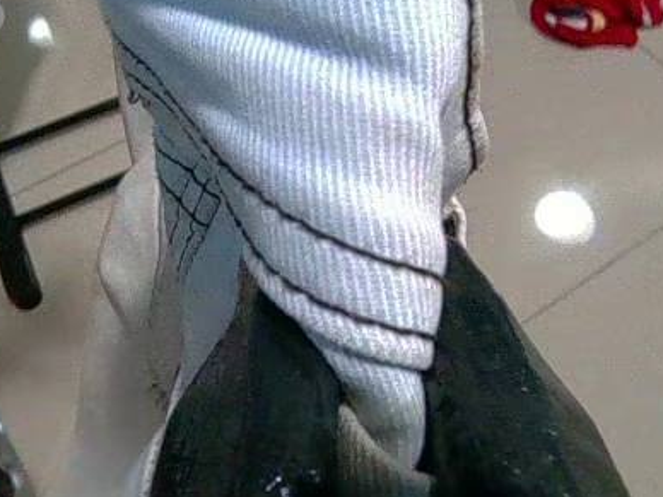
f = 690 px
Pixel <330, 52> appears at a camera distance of 6.2 centimeters.
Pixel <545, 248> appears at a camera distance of 95.1 centimeters.
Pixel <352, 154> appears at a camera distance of 6.2 centimeters.
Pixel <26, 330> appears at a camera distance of 91.5 centimeters.
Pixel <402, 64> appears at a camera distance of 6.1 centimeters.
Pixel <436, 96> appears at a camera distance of 6.3 centimeters.
